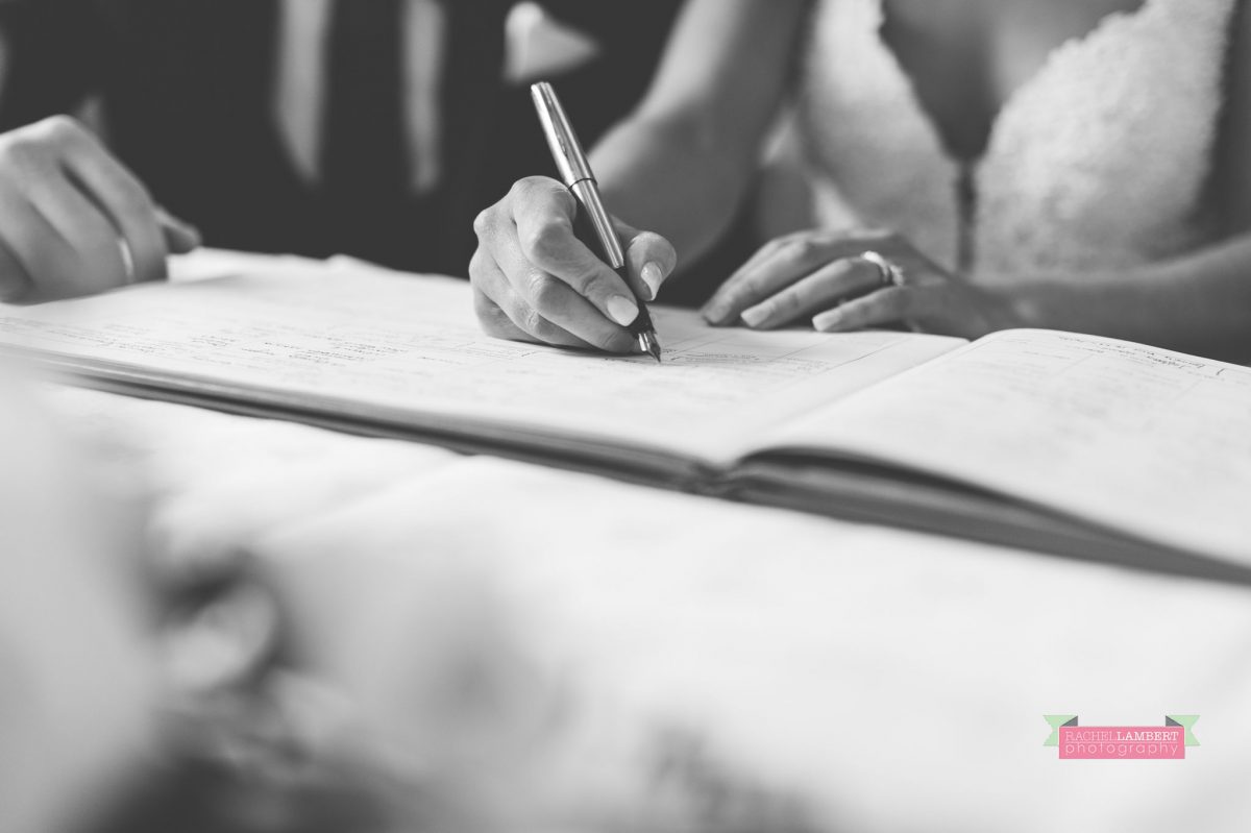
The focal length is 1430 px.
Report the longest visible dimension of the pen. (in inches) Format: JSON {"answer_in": 5.2}
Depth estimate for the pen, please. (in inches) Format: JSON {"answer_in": 24.5}
